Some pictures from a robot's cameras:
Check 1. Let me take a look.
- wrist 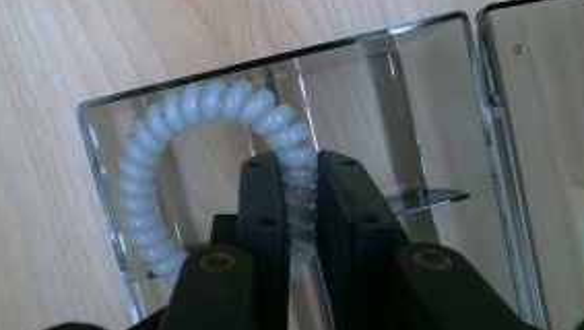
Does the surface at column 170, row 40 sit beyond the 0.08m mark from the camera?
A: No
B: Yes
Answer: B
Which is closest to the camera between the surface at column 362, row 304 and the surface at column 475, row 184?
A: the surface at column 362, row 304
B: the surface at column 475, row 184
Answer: A
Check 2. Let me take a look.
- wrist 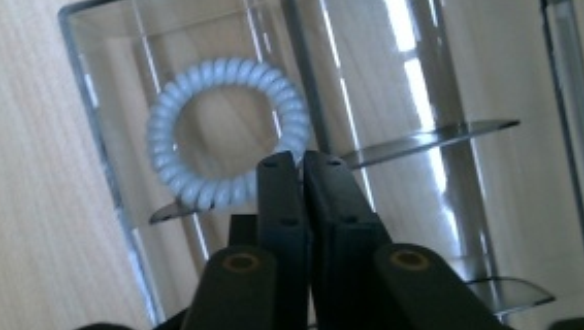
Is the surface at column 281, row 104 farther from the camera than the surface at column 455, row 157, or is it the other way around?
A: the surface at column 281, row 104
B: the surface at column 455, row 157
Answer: B
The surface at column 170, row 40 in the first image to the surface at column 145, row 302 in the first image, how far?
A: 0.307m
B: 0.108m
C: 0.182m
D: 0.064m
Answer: B
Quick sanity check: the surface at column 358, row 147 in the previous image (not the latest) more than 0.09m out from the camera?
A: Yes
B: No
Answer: A
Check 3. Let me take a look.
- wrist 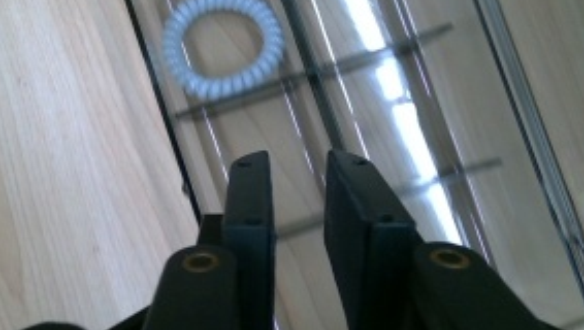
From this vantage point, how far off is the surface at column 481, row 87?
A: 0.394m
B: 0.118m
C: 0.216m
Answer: C
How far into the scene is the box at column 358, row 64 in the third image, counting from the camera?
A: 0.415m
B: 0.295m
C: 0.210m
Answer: C
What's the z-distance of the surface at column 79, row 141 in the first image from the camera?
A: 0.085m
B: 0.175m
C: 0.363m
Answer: B
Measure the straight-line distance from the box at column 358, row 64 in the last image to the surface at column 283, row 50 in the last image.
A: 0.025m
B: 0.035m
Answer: B
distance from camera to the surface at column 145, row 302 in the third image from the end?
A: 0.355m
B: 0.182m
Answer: B
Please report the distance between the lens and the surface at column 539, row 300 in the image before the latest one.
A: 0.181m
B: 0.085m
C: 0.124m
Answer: A
